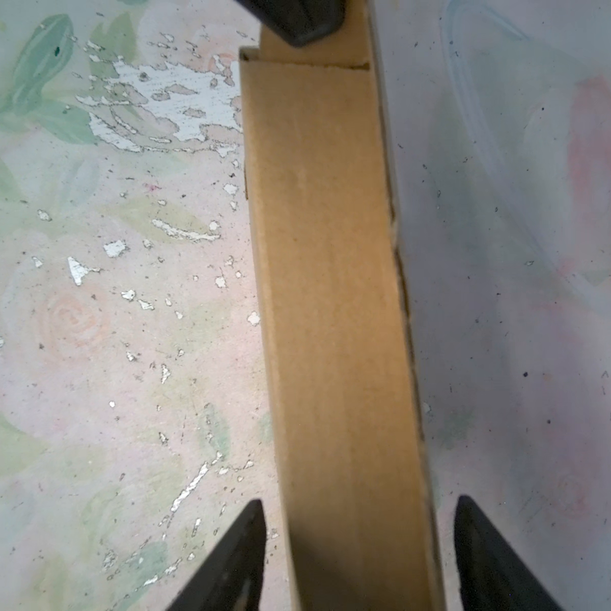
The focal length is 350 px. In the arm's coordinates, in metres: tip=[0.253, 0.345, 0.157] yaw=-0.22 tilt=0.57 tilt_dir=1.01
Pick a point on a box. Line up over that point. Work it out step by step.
Box: at (334, 265)
Going straight down, the gripper lands at: (351, 516)
Gap right in the image ≈ -0.005 m
Gap up in the image ≈ 0.063 m
Image right, in the arm's axes = (cos(yaw), sin(yaw)) = (cos(-0.22), sin(-0.22)) = (0.976, -0.218)
Image up, in the arm's axes = (-sin(yaw), cos(yaw)) = (0.218, 0.976)
Move = gap right × image right + gap up × image up = -0.005 × (0.976, -0.218) + 0.063 × (0.218, 0.976) = (0.009, 0.063) m
Target = tip + move = (0.253, 0.345) + (0.009, 0.063) = (0.262, 0.408) m
Length of the move = √(0.009² + 0.063²) = 0.064 m
Lined up before moving (within 0.02 m)? 0.064 ≥ 0.02, so no
